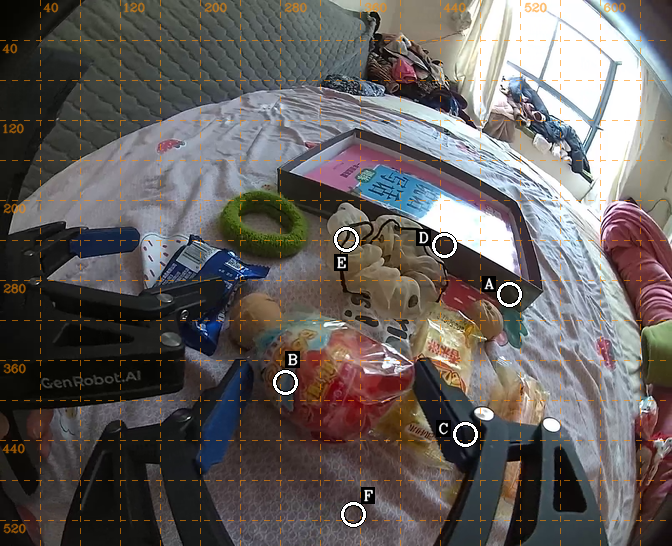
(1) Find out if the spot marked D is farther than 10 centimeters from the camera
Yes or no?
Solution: yes
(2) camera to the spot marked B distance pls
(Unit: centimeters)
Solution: 9.6 centimeters
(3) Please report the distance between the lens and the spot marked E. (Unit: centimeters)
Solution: 14.6 centimeters
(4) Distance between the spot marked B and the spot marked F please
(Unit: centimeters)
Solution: 7.5 centimeters
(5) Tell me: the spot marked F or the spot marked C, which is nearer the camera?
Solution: the spot marked C
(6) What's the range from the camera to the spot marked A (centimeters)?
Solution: 21.5 centimeters
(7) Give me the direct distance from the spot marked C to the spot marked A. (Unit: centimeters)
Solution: 20.9 centimeters
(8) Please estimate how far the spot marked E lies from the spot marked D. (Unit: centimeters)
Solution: 11.8 centimeters
